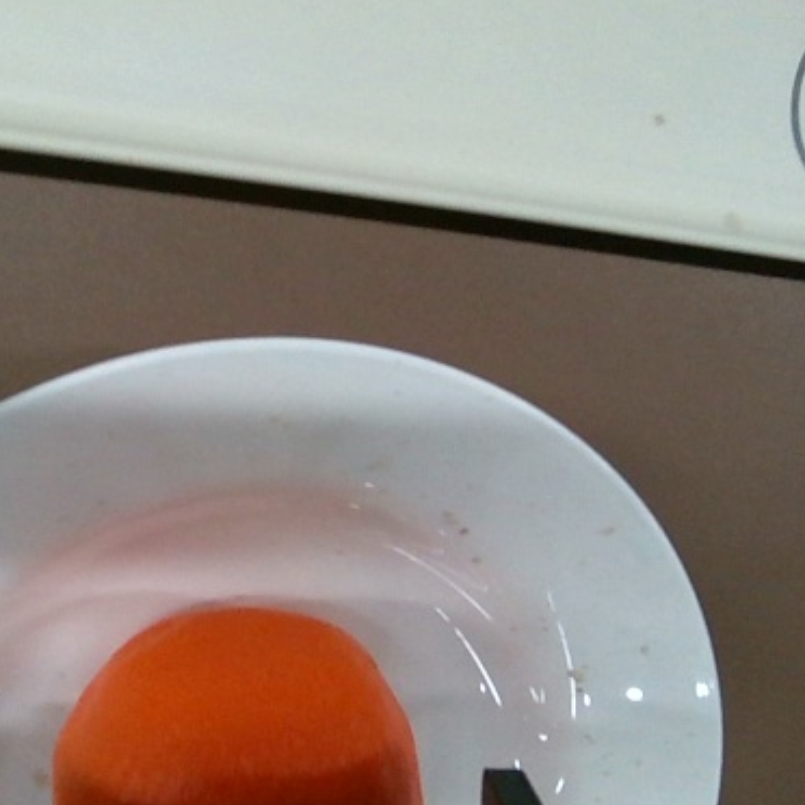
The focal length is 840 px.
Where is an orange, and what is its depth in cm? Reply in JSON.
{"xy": [239, 773], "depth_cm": 14.5}
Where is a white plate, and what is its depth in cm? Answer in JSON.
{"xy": [239, 388], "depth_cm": 16.0}
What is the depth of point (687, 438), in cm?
21.8
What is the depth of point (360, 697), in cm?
16.0
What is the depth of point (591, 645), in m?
0.202
